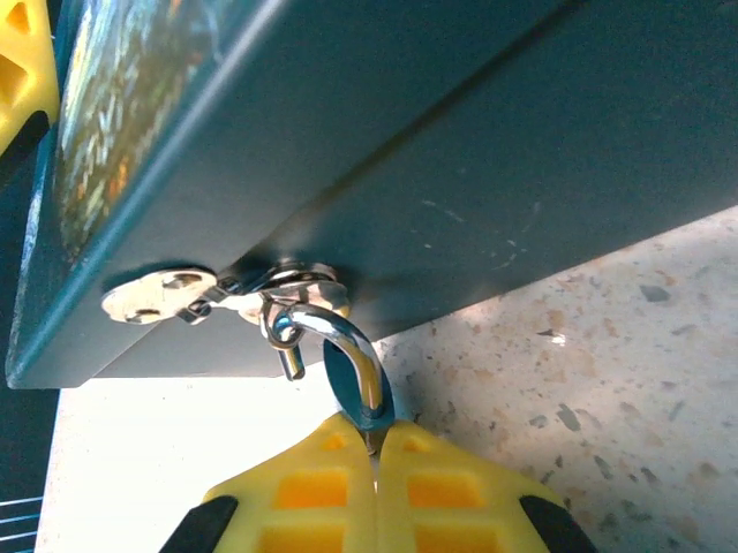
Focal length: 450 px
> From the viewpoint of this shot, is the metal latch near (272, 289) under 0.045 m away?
no
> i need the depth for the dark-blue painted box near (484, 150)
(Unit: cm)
About 5.2 cm from the camera.
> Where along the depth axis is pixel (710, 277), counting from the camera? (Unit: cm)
Looks like 6.9 cm.
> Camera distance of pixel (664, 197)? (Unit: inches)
Pixel (664, 197) sits about 2.6 in away.
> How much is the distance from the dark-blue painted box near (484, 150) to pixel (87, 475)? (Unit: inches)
Straight line: 15.6 in.
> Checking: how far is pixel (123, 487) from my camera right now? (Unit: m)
Estimated at 0.265 m.
